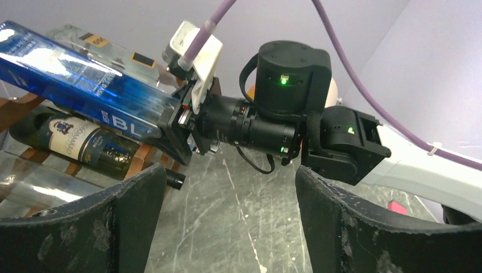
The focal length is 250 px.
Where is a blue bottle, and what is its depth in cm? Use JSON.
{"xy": [87, 87], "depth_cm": 31.5}
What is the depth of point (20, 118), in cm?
39.3
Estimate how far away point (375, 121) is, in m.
0.279
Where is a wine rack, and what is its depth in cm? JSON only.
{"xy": [15, 108], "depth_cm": 35.2}
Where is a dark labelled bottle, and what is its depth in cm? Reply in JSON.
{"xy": [49, 130], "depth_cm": 39.6}
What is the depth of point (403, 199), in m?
0.770
